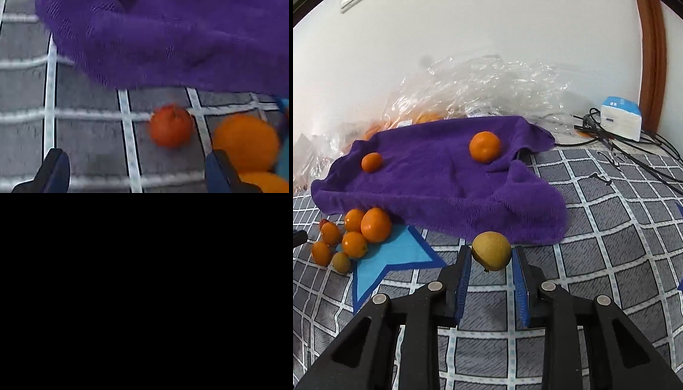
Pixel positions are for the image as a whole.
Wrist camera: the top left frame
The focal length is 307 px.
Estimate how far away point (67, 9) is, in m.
0.158
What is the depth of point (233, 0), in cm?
25.1
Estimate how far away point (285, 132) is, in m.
0.176
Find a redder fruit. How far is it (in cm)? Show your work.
Location: (170, 127)
Edges: (151, 115), (190, 139)
Apparent size = √((190 - 151)² + (139 - 115)²) = 46 px
Physical size ≈ 2.4 cm
Depth = focal length · physical size / apparent size = 307 · 2.4 / 46 = 16.0 cm
